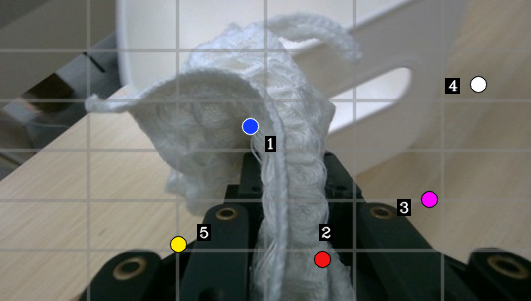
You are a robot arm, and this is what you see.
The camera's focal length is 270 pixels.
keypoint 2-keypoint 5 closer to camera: Keypoint 2.
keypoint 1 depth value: 3 in.
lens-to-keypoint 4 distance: 10 in.
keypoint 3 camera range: 8 in.
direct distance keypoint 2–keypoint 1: 2 in.
